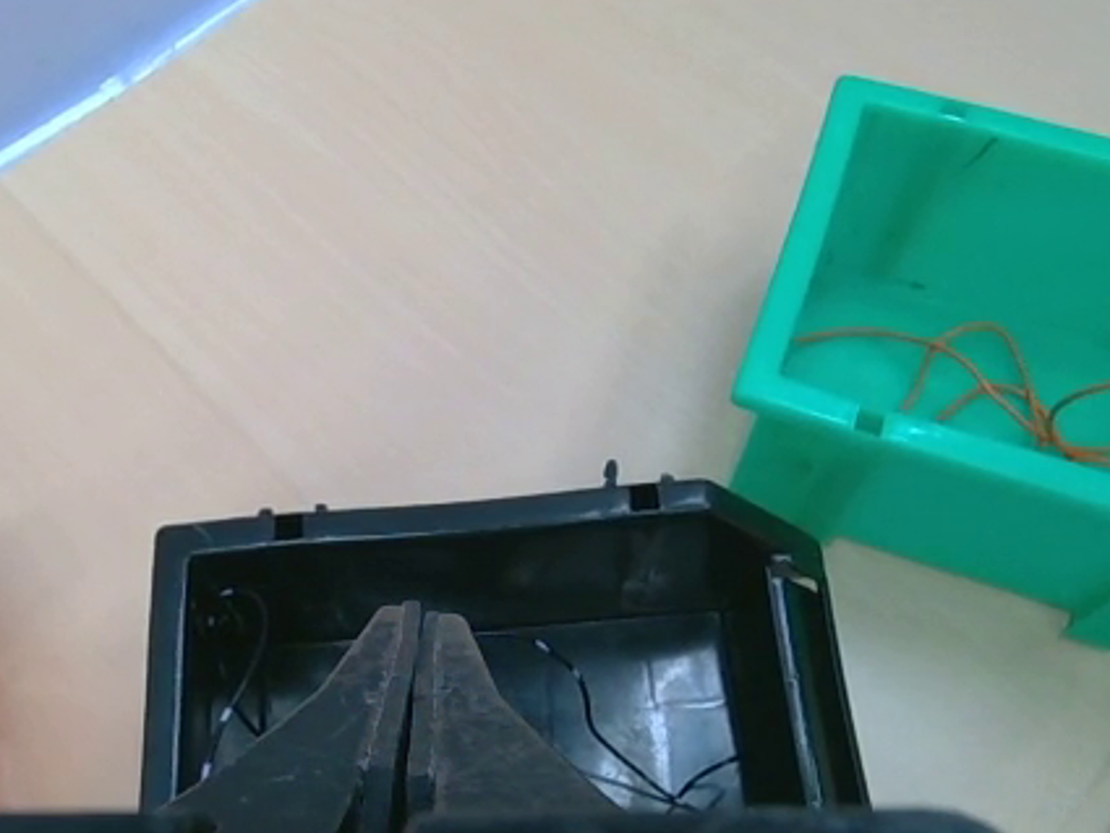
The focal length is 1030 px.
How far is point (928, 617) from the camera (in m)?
0.32
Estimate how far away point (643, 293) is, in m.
0.37
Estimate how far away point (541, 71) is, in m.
0.41
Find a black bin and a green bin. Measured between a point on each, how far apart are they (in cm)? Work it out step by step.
Black bin: at (481, 528), depth ≈ 25.2 cm
Green bin: at (918, 487), depth ≈ 27.5 cm
Difference across the image ≈ 11.9 cm
Depth difference = 27.5 - 25.2 = 2.3 cm
Straight-line distance = √(difference across the image² + depth difference²) = √(11.9² + 2.3²) = 12.1 cm
